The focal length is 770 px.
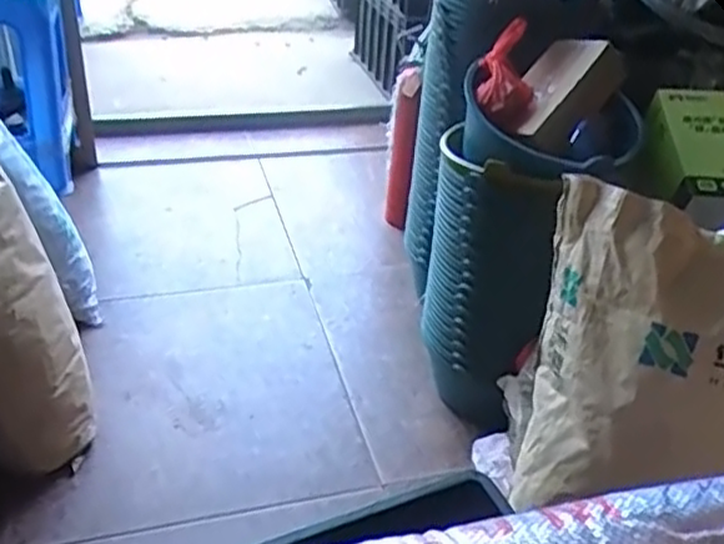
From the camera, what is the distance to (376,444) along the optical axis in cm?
145.6

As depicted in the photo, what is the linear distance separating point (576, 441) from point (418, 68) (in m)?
1.109

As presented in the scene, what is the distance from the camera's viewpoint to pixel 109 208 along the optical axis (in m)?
1.862

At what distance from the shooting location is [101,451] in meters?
1.334

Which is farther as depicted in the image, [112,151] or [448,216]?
[112,151]

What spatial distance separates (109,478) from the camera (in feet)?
4.296

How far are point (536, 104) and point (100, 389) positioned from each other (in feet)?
3.056

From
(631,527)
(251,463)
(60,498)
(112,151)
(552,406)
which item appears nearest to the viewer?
(631,527)

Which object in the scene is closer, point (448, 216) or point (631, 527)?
point (631, 527)

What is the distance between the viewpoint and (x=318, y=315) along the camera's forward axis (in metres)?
1.727

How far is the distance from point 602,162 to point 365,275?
2.956 ft

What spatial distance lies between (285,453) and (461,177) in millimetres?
603

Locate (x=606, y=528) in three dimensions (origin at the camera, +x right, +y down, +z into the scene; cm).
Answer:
(12.1, 12.7, 38.1)

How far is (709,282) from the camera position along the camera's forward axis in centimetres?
87.4

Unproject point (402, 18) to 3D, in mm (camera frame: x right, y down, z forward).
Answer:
(149, -932, 2815)

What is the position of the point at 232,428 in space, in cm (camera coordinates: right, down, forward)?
(-24.4, 29.6, 144.8)

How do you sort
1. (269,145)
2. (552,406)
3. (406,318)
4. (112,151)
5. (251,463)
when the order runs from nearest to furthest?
(552,406), (251,463), (406,318), (112,151), (269,145)

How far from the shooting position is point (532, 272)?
51.04 inches

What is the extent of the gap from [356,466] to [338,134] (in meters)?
1.318

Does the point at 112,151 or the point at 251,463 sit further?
the point at 112,151

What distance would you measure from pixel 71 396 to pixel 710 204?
1080 mm

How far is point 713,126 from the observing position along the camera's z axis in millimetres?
1271

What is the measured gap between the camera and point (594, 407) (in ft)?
2.984
